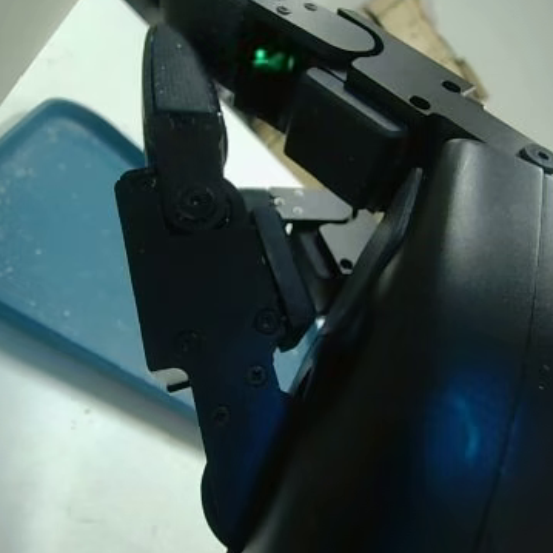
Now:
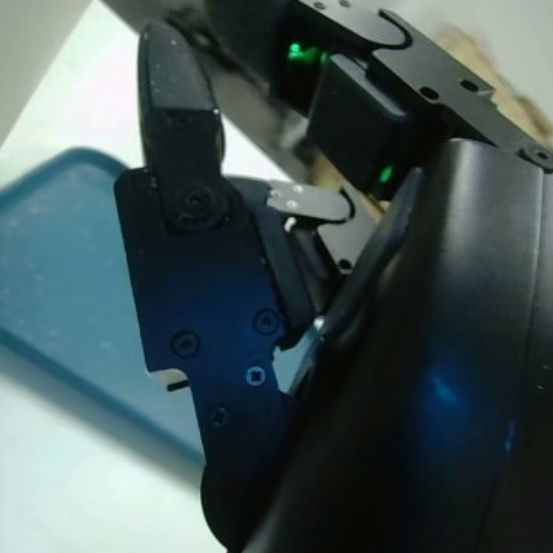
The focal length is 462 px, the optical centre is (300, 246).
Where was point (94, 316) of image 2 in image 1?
[100, 292]
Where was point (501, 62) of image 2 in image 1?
[442, 22]
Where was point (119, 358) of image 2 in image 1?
[131, 335]
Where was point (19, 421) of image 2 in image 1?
[45, 411]
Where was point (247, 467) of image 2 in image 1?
on the gripper
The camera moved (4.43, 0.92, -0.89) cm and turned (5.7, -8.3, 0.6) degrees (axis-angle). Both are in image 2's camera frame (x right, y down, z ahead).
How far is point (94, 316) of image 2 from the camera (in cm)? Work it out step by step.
In image 1: (100, 292)
Lens distortion: small
Corrected for the turn = (100, 292) rotated by (-5.7, 8.3, -0.6) degrees = (174, 337)
Parallax in x = 174 − 94 = 80 px
Pixels from centre = 174 − 300 = -126 px
Depth = (focal length × move right − pixels from centre × move ahead) / parallax = (462 × 4.43 − (-126) × (-0.89)) / 80 = (2046.66 − 112.14) / 80 = 1934.52 / 80 = 24.2 cm
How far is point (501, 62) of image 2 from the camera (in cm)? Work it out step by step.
In image 1: (442, 22)
Lens distortion: small
Corrected for the turn = (442, 22) rotated by (-5.7, 8.3, -0.6) degrees = (509, 64)
Parallax in x = 509 − 501 = 8 px, too small to triangulate
Depth ≈ 341.1 cm
